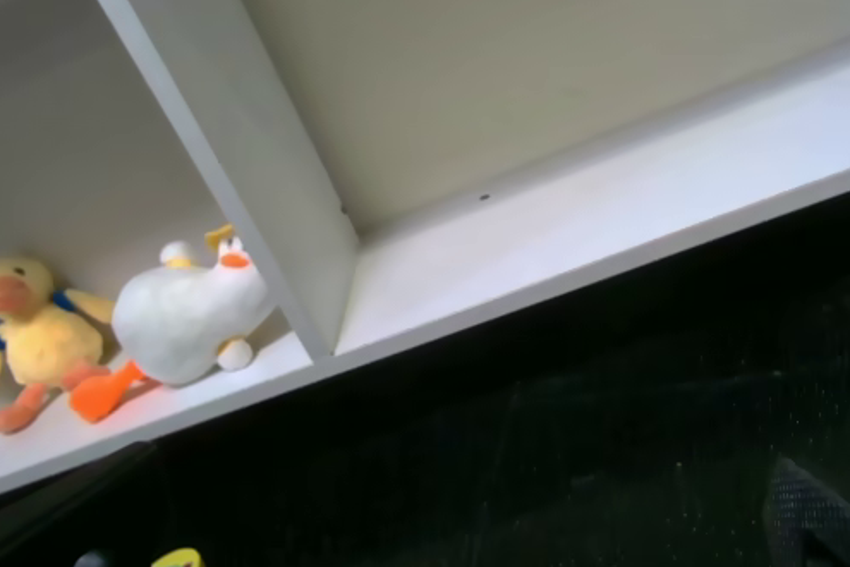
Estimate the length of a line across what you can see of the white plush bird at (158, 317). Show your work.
Actual size ~ 7.4 cm
Endpoints: (143, 273), (182, 383)
Size in pixels = sqrt((182 - 143)**2 + (383 - 273)**2) = 117 px
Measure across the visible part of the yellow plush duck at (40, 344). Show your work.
Actual size ~ 11.6 cm
Endpoints: (38, 413), (44, 265)
Size in pixels = sqrt((44 - 38)**2 + (413 - 265)**2) = 148 px
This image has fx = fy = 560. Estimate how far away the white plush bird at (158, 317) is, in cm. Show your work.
Depth = focal length * actual size / size in pixels = 560 * 7.4 / 117 = 35.4 cm
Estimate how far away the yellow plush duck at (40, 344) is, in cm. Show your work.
Depth = focal length * actual size / size in pixels = 560 * 11.6 / 148 = 43.9 cm
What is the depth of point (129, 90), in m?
0.409
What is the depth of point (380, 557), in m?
0.306
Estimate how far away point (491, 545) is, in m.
0.285
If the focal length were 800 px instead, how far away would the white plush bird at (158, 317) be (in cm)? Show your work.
Depth = focal length * actual size / size in pixels = 800 * 7.4 / 117 = 50.6 cm
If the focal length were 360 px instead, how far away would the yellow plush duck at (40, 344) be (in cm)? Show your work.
Depth = focal length * actual size / size in pixels = 360 * 11.6 / 148 = 28.2 cm
